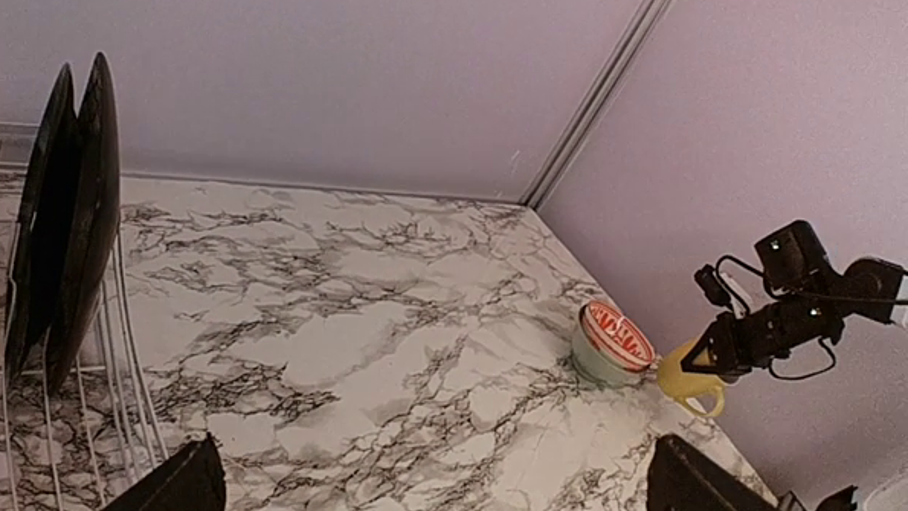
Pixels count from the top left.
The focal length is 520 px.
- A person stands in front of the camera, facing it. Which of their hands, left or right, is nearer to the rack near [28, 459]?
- Right
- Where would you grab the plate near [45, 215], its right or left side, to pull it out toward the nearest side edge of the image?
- Left
